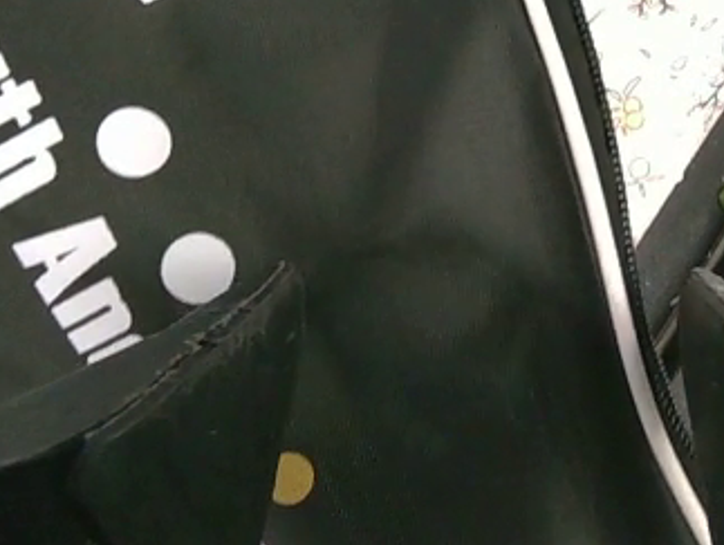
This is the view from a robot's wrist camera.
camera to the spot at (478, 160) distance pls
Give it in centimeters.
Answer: 16.2 cm.
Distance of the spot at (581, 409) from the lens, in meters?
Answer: 0.170 m.
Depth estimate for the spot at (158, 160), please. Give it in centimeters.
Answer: 17.5 cm.
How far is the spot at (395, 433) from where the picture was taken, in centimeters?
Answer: 17.4 cm.
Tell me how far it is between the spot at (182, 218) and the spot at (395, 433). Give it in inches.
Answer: 2.3 in.
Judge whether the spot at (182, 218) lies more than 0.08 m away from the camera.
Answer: Yes.
